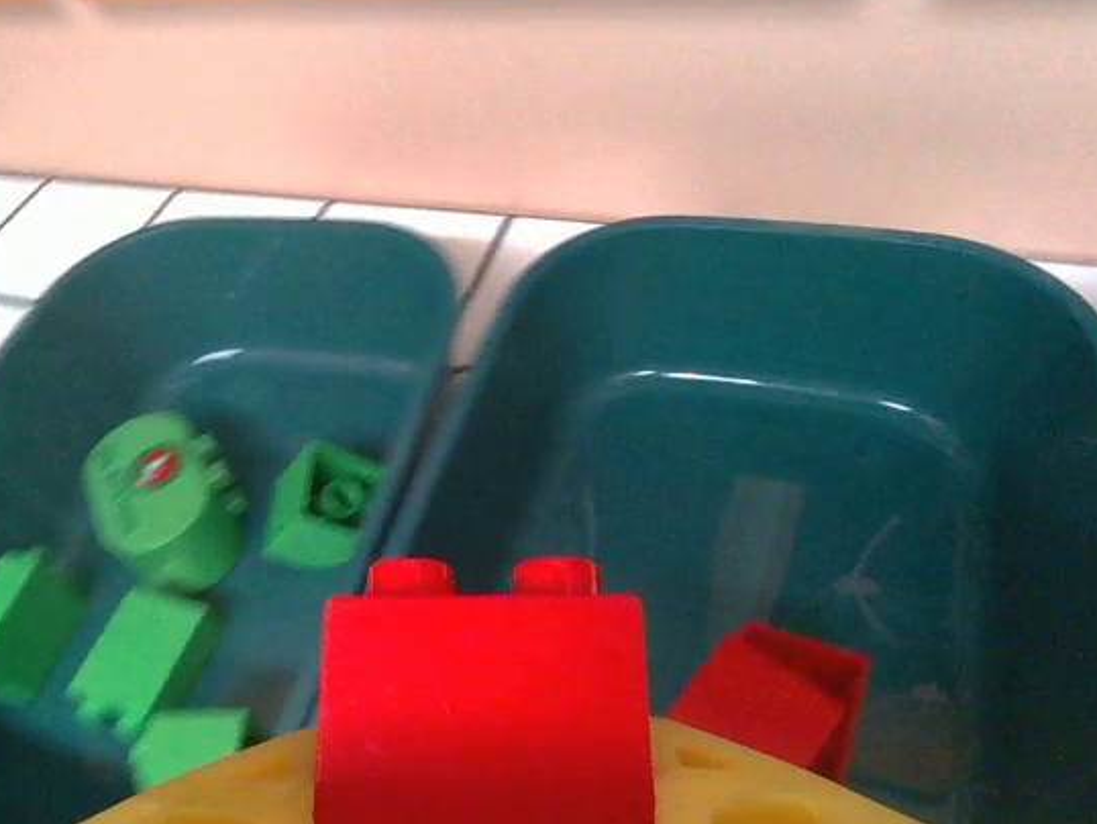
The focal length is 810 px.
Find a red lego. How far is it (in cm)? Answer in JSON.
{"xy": [484, 723], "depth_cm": 6.2}
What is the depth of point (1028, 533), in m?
0.217
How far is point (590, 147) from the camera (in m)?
0.340
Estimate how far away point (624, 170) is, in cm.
34.1
